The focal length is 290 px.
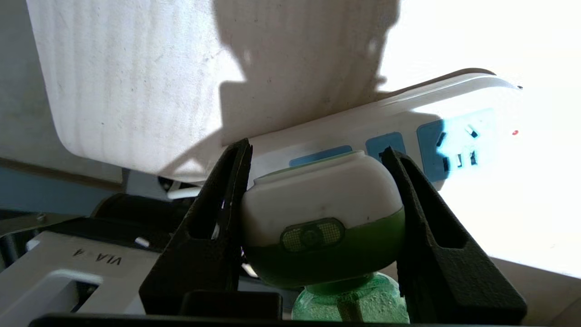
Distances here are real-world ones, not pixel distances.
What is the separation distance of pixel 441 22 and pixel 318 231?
11.8cm

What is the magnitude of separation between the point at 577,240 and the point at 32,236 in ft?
1.944

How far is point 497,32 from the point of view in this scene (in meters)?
0.132

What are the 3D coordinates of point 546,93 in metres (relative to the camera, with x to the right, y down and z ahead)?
(0.128, -0.035, 0.143)

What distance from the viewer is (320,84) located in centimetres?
15.2

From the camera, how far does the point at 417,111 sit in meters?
0.148

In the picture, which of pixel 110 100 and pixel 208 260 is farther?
pixel 110 100

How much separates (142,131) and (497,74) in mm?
196

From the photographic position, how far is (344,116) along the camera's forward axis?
6.24 inches

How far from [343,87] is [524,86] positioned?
0.089 metres

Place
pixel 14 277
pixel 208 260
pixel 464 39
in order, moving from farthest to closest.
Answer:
pixel 14 277, pixel 464 39, pixel 208 260

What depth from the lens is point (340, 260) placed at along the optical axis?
0.080m

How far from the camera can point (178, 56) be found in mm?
152

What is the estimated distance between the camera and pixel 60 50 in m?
0.158

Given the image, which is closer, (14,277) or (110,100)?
(110,100)

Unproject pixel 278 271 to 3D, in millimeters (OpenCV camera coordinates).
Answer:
(-3, 30, 82)

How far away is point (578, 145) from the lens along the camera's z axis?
154mm

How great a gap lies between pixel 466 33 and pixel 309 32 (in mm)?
74

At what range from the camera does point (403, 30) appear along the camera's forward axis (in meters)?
0.136

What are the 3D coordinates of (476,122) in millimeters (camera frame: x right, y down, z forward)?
(97, -22, 150)

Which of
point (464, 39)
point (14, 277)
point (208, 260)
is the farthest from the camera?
point (14, 277)

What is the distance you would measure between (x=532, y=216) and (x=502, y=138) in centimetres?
7.0

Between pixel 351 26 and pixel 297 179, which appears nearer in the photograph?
pixel 297 179
